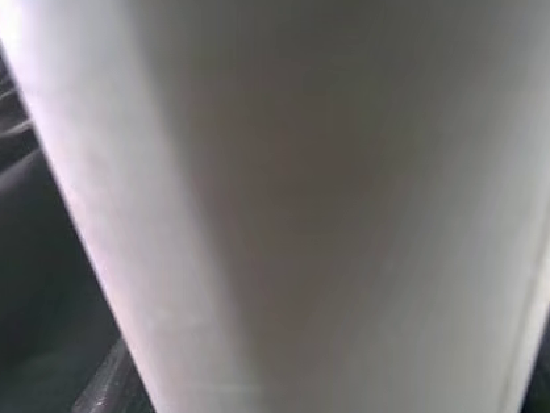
Input: Please report the distance between the lens and point (140, 278).
Output: about 5.8 cm
Input: I want to know how far point (200, 179) is from the camera.
Output: about 4.9 cm
Input: What distance separates point (236, 293) from the camera?
Output: about 5.4 cm
Input: Camera-to-point (503, 8) range?
Output: about 4.4 cm
Input: Is the separation between point (216, 190) and the camera under 2 cm? Answer yes or no.
Output: no
Input: Could you estimate how far point (134, 59) is from the camera?
Output: about 4.6 cm
